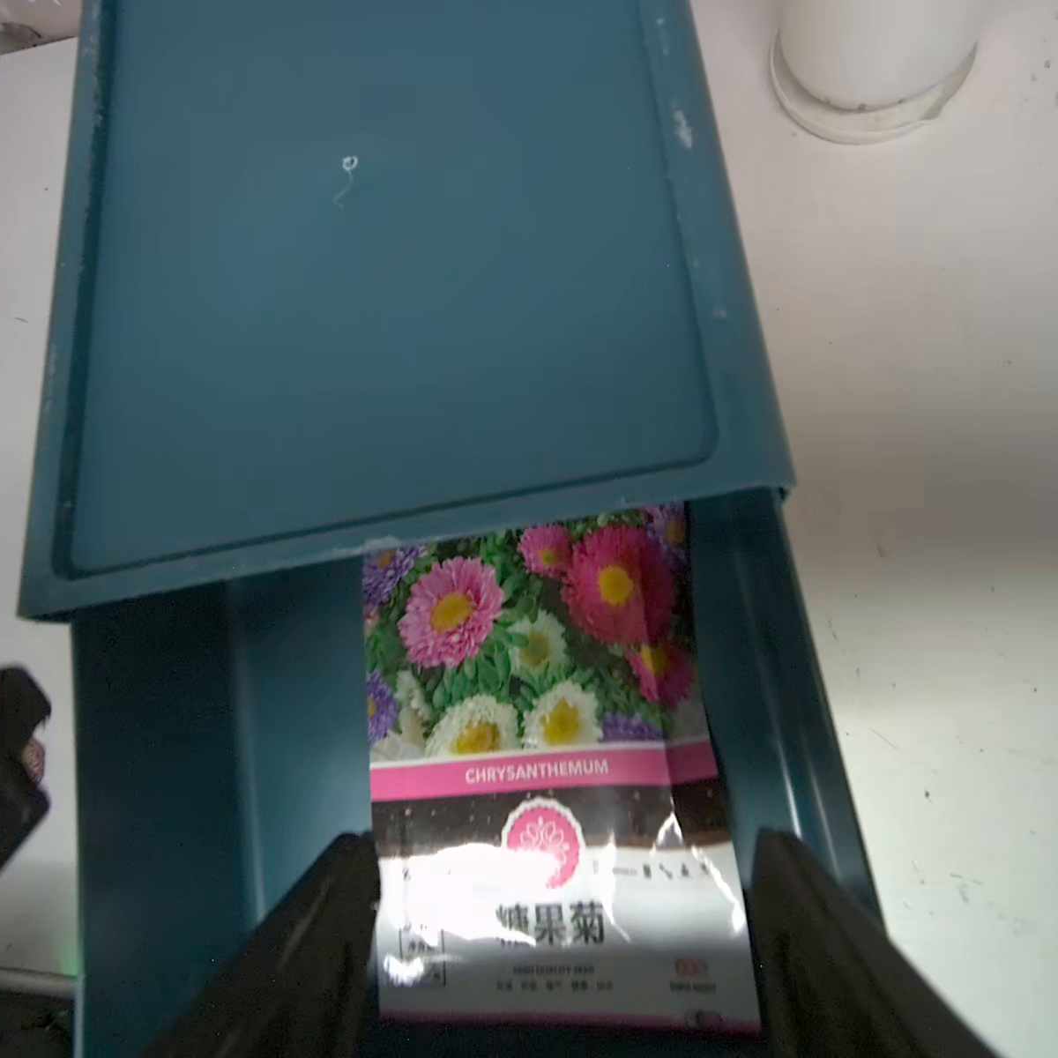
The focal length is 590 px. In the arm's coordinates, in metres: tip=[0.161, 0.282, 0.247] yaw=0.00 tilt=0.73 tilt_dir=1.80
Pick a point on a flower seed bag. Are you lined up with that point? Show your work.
Flower seed bag: at (535, 733)
Going straight down, the gripper lands at: (612, 786)
Error right in the picture ≈ -0.023 m
Error up in the picture ≈ 0.013 m
Picture right, in the arm's axes = (cos(yaw), sin(yaw)) = (cos(0.00), sin(0.00)) = (1.000, 0.000)
Picture up, in the arm's axes = (-sin(yaw), cos(yaw)) = (0.000, 1.000)
Move = error right · picture right + error up · picture up = -0.023 · (1.000, 0.000) + 0.013 · (0.000, 1.000) = (-0.023, 0.013) m
Target = tip + move = (0.161, 0.282) + (-0.023, 0.013) = (0.138, 0.295) m
Distance to move = √((-0.023)² + 0.013²) = 0.026 m
Lined up (within 0.02 m)? 0.026 ≥ 0.02, so no
